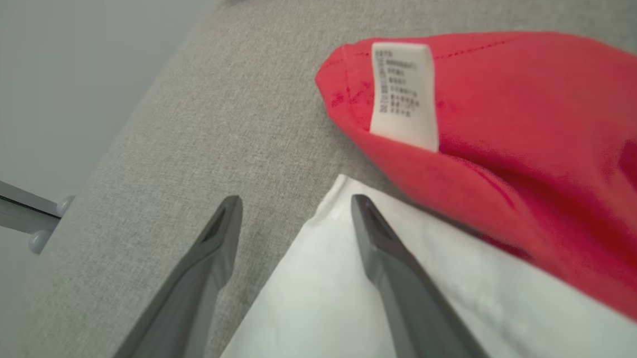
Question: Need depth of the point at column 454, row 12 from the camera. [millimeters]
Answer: approximately 149 mm

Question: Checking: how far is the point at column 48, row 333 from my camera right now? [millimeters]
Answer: approximately 132 mm

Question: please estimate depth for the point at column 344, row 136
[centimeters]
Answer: approximately 13 cm

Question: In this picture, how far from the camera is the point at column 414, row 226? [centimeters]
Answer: approximately 10 cm

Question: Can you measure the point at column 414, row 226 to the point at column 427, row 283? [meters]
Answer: approximately 0.03 m

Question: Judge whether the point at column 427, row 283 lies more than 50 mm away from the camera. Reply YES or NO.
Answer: YES

